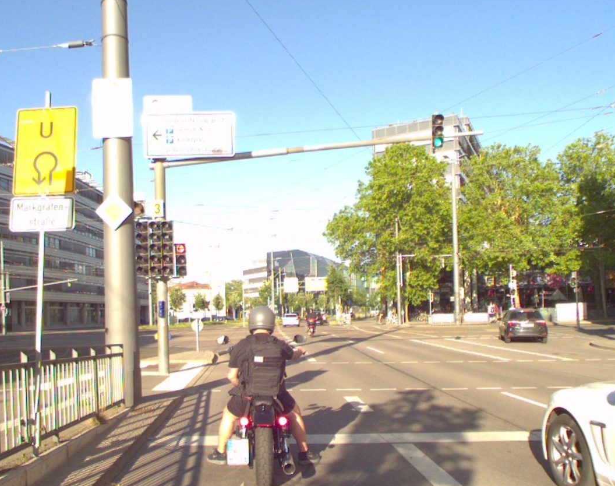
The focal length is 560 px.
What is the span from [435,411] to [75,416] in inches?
209

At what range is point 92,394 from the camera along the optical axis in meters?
6.57

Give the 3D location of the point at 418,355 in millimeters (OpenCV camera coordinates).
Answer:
(3705, 3815, 19411)

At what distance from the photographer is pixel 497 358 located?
18.0 meters

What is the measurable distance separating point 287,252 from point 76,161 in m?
31.4

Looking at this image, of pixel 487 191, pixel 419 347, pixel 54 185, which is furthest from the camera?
pixel 487 191

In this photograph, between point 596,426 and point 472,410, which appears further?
point 472,410

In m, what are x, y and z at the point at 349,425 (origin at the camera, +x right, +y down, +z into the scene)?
(0.54, 2.44, 7.49)

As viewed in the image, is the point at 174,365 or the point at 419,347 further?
the point at 419,347

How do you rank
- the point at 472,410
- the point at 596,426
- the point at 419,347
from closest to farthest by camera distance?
the point at 596,426 < the point at 472,410 < the point at 419,347

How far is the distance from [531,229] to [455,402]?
58672mm

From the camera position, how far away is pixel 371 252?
71.6m

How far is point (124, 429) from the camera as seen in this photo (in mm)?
6530

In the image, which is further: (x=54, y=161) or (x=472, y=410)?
(x=472, y=410)

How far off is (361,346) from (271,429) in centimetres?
1941

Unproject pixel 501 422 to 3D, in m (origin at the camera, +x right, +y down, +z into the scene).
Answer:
(2.55, 2.38, 7.61)

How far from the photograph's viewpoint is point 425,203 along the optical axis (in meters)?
61.4

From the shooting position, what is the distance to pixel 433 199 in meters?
63.0

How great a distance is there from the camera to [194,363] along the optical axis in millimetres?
16329

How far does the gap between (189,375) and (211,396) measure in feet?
10.9

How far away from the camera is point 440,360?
1761 centimetres

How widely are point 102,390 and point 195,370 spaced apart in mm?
7592

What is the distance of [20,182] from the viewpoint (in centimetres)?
535
